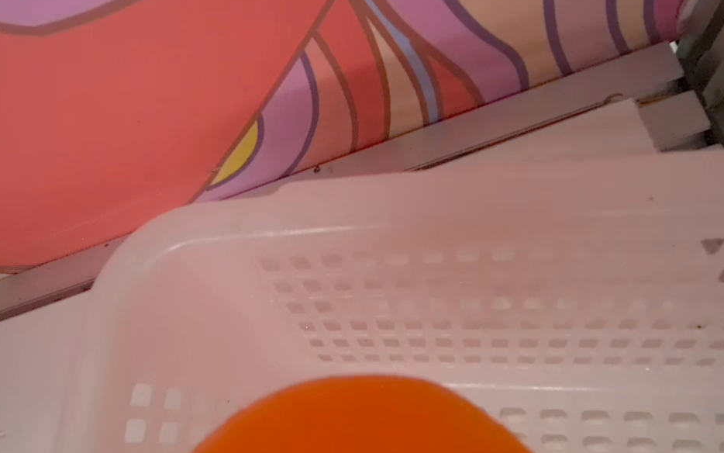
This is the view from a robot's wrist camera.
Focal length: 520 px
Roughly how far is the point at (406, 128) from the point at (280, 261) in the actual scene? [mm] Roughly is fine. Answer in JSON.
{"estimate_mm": 155}
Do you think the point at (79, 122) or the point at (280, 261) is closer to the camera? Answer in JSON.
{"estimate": "point at (280, 261)"}
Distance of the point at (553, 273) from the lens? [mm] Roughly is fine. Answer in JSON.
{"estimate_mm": 158}
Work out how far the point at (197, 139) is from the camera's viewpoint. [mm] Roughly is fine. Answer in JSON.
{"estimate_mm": 275}
